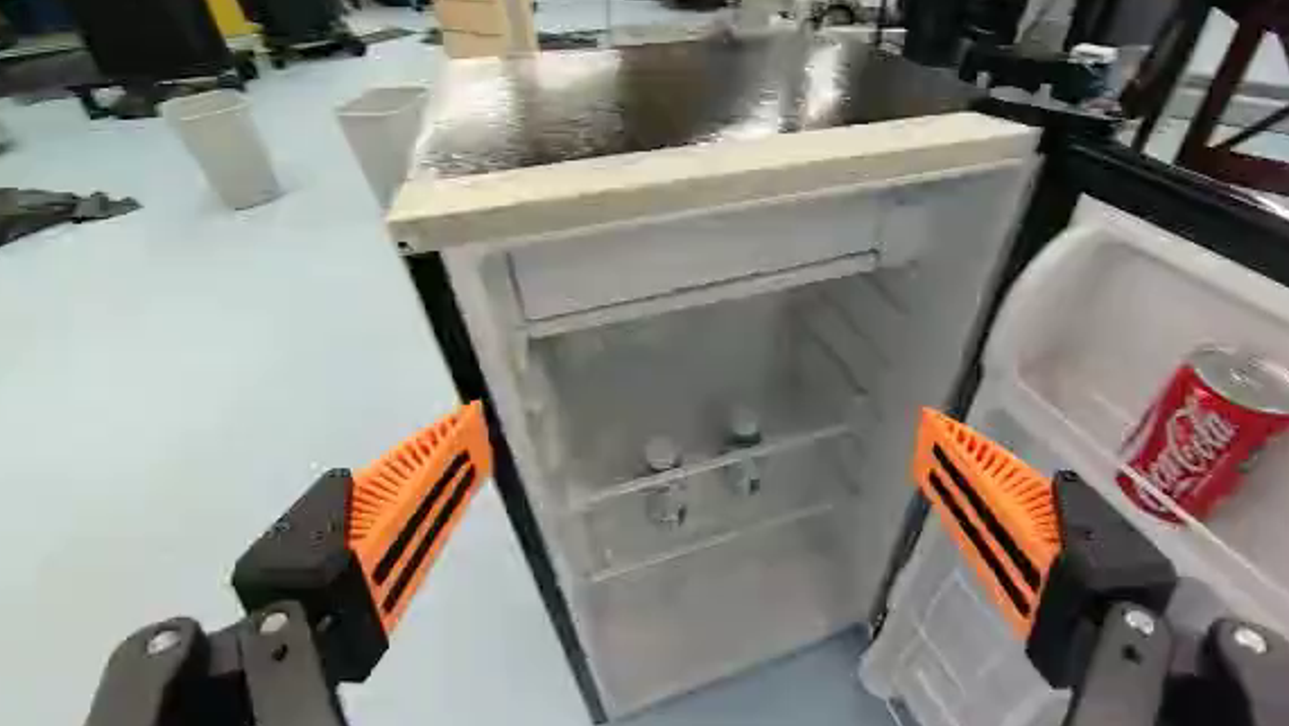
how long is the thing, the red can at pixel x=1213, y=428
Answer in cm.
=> About 10.7 cm.
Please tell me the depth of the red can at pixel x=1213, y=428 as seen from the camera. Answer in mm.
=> About 286 mm.
